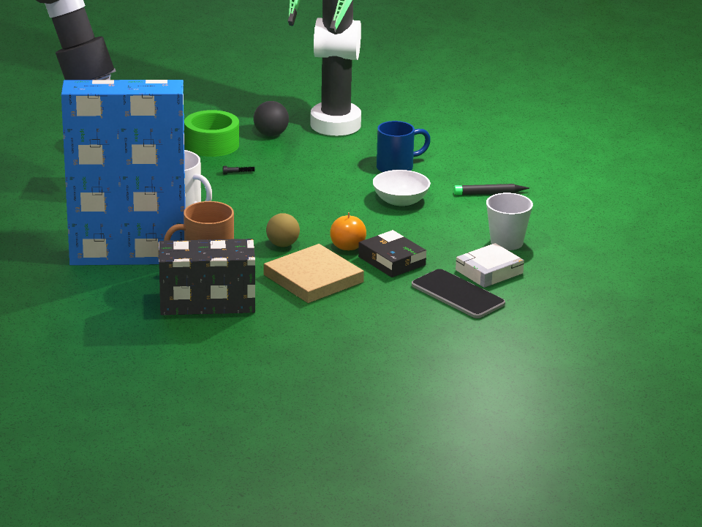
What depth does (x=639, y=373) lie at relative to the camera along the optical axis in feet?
10.165

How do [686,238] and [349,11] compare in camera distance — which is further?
[349,11]

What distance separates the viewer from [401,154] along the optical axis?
12.037 feet

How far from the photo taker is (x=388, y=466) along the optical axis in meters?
2.863

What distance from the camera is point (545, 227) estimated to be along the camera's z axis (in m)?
3.518

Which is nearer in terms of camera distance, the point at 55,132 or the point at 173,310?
the point at 173,310

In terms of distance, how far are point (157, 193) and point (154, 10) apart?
1150mm

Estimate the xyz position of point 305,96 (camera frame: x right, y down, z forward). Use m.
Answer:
(-0.090, -0.327, 3.982)

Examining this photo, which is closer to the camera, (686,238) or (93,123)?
(93,123)

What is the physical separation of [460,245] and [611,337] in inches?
14.71

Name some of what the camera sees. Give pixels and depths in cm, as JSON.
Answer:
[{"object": "mug", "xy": [398, 146], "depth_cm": 365.9}]

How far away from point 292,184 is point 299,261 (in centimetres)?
33.0

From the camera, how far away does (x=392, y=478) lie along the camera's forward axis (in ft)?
9.309

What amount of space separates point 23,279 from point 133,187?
9.33 inches

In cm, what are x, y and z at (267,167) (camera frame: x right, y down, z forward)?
(-15.3, -17.6, 370.1)

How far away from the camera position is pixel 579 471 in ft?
9.396

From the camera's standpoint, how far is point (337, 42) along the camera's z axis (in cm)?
374.2

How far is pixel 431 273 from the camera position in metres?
3.345
